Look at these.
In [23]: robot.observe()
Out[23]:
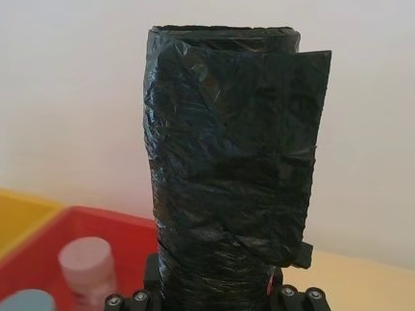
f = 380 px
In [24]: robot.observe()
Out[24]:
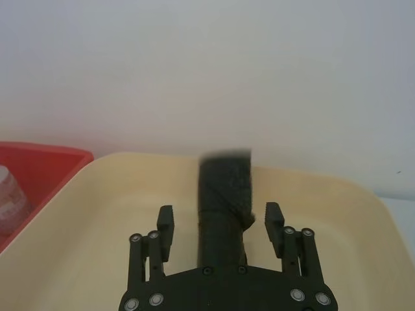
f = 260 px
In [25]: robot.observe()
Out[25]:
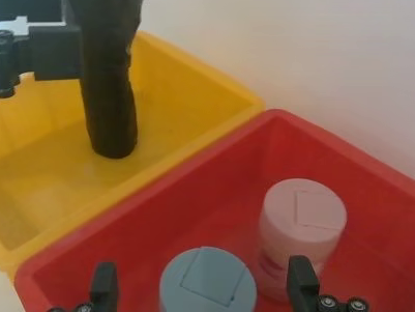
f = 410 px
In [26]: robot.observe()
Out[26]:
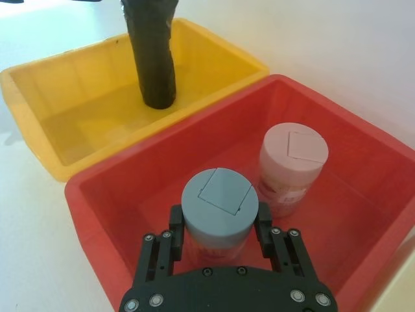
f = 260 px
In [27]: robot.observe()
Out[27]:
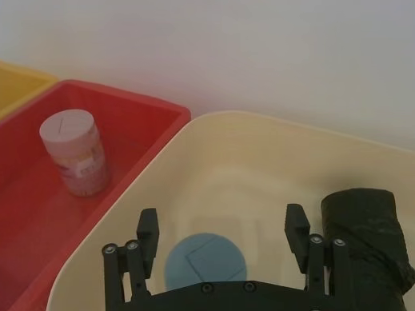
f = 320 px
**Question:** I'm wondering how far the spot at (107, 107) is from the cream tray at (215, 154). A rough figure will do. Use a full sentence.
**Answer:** As the crow flies, the cream tray at (215, 154) to the spot at (107, 107) is 137 mm.

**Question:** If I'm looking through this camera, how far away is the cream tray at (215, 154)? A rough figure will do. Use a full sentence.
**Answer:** The cream tray at (215, 154) lies at roughly 311 mm from the camera.

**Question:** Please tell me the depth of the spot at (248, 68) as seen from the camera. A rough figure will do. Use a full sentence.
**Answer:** The z-distance from the camera to the spot at (248, 68) is 301 mm.

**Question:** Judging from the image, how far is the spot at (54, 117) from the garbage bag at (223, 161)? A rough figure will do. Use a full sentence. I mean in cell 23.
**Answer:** In the real scene, the spot at (54, 117) and the garbage bag at (223, 161) are separated by 425 mm, point to point.

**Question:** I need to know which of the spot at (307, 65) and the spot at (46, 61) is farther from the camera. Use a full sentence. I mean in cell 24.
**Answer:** Between the spot at (307, 65) and the spot at (46, 61), the object deeper in the scene is the spot at (46, 61).

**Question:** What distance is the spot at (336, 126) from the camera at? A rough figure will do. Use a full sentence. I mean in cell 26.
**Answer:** Measured from the camera, the spot at (336, 126) is 230 mm away.

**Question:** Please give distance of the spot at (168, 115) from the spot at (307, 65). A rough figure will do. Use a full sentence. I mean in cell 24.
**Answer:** The distance of the spot at (168, 115) from the spot at (307, 65) is about 166 mm.

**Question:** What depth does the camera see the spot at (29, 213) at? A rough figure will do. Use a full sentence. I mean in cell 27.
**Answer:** Relative to the camera, the spot at (29, 213) sits at a depth of 305 mm.

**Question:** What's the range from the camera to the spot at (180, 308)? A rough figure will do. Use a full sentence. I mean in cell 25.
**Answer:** From the lens, the spot at (180, 308) is about 182 mm away.

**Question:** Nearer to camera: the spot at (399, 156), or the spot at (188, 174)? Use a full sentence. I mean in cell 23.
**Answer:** Between the spot at (188, 174) and the spot at (399, 156), the nearer to the camera turns out to be the spot at (188, 174).

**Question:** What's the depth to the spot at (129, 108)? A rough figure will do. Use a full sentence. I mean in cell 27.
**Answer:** The distance from the camera to the spot at (129, 108) comes out to 335 mm.

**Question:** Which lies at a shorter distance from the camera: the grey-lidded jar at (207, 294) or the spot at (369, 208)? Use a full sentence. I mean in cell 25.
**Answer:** Between the grey-lidded jar at (207, 294) and the spot at (369, 208), the lens is nearest to the grey-lidded jar at (207, 294).

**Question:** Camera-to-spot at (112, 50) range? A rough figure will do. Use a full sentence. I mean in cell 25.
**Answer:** The spot at (112, 50) has a depth from the camera of 284 mm.

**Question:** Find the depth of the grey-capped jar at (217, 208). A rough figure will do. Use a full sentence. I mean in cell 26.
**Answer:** The depth of the grey-capped jar at (217, 208) is 147 mm.

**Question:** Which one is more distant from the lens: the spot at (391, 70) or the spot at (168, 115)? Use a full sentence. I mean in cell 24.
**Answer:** From the camera's viewpoint, the farther of the spot at (391, 70) and the spot at (168, 115) is the spot at (168, 115).

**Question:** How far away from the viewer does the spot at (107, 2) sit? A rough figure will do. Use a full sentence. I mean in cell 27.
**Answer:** The distance between the lens and the spot at (107, 2) is 323 mm.

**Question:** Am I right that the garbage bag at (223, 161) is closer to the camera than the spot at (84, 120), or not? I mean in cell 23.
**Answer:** Yes

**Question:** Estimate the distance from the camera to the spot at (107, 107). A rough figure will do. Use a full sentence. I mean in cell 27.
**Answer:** Along the camera's viewing axis, the spot at (107, 107) is 349 mm out.

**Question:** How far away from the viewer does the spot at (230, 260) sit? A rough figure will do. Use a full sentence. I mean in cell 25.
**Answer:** The camera depth at the spot at (230, 260) is 200 mm.

